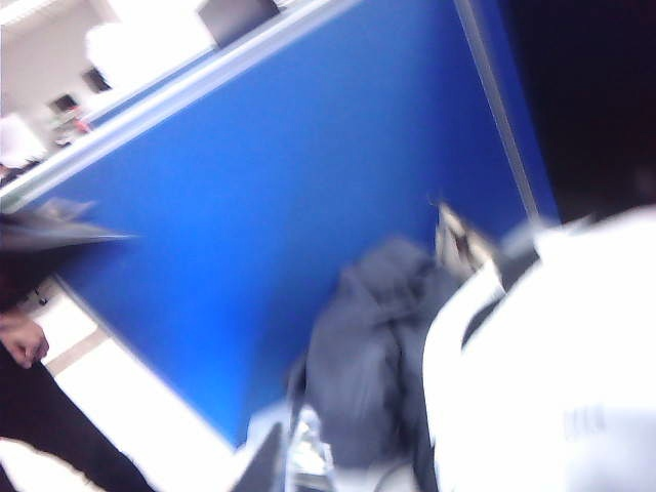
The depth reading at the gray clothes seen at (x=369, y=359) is 483 mm.
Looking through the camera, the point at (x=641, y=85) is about 310 mm away.
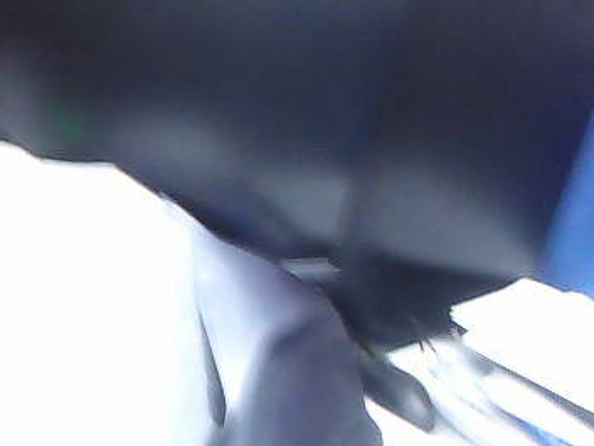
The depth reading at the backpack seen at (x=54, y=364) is 484 mm.
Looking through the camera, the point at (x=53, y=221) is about 540 mm away.
